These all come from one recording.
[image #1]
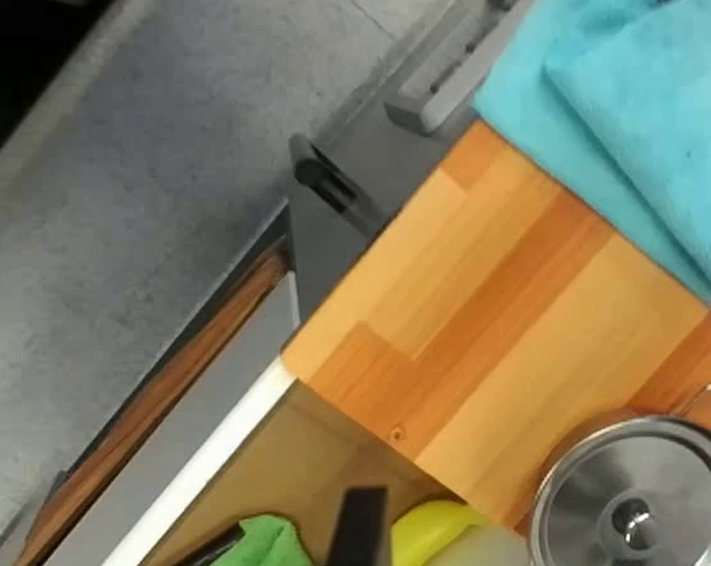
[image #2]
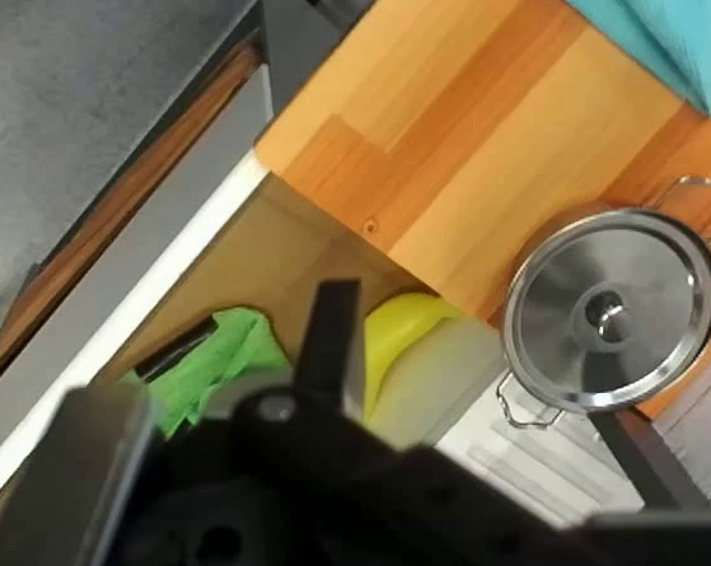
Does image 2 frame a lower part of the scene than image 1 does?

Yes

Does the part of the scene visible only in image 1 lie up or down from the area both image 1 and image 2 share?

Up

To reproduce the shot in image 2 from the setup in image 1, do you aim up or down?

Down

